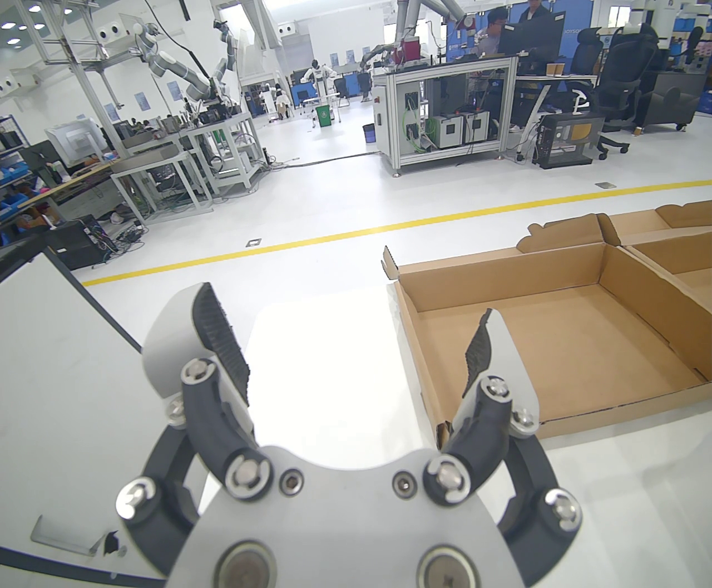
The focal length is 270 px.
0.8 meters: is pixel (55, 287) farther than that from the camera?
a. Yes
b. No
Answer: b
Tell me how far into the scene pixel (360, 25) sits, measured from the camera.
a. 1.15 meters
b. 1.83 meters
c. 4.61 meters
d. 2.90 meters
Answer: c
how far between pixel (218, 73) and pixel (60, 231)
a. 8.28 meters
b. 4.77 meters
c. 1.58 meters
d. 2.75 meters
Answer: d
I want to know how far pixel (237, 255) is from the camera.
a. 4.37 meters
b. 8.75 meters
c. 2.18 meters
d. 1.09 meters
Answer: c
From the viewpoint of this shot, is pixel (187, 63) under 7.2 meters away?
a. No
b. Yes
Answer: b
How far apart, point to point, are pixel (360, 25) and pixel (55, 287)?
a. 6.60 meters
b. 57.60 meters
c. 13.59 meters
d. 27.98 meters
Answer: a
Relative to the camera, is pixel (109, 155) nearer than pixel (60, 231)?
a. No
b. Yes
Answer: a
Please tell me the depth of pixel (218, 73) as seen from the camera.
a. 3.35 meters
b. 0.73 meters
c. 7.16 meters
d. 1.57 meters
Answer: a
